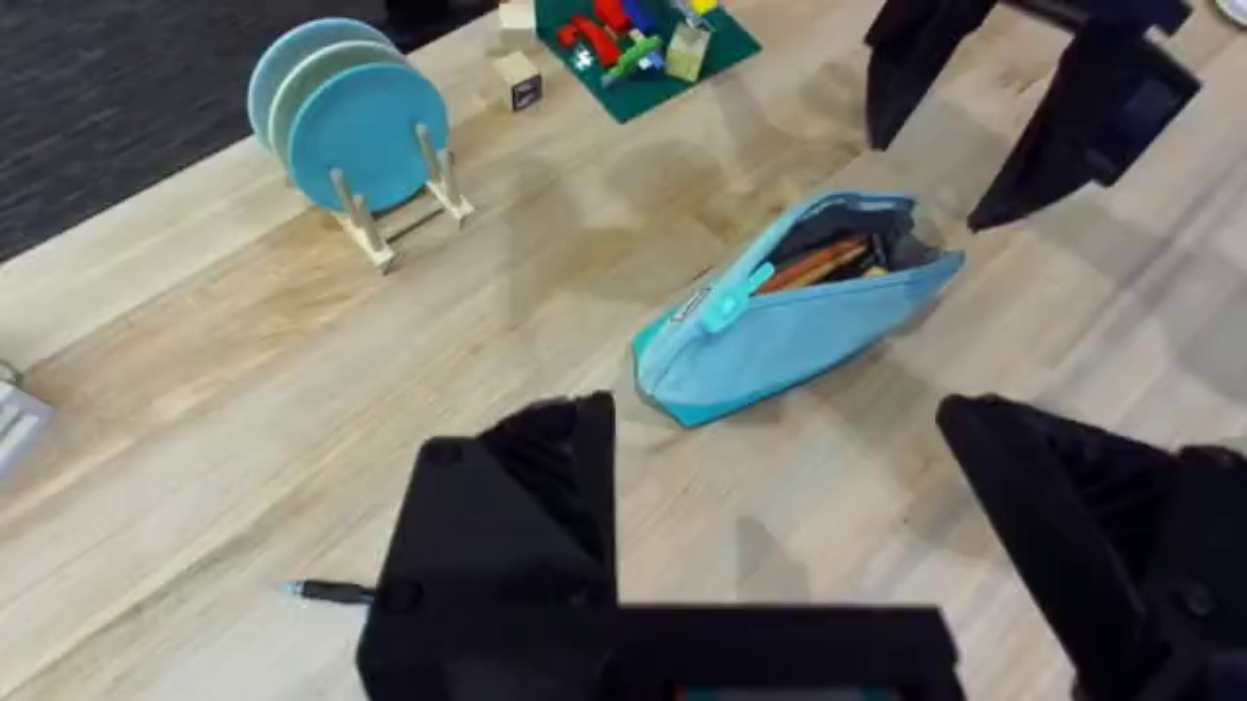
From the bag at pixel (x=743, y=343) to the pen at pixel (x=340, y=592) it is 28.5 cm.
